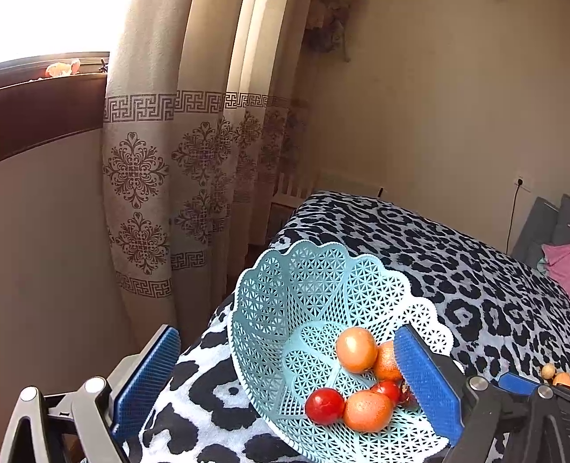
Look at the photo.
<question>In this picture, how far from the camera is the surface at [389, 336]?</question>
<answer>254 mm</answer>
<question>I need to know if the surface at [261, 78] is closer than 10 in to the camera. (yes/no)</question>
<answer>No</answer>
